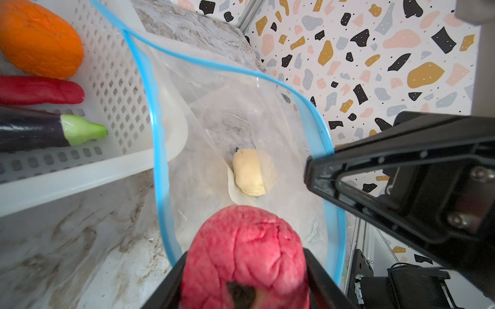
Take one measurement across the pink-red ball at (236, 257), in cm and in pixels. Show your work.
Physical span ≈ 4.9 cm
Edges: (187, 257), (304, 257)
Span in pixels = 304 - 187 = 117 px
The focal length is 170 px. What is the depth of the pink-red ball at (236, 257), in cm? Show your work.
Distance from the camera = focal length × physical span / span in pixels = 170 × 4.9 / 117 = 7.1 cm
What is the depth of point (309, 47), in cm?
56.2
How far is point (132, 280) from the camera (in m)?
0.170
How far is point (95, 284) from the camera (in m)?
0.154
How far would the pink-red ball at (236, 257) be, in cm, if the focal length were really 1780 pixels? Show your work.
Distance from the camera = focal length × physical span / span in pixels = 1780 × 4.9 / 117 = 74.5 cm
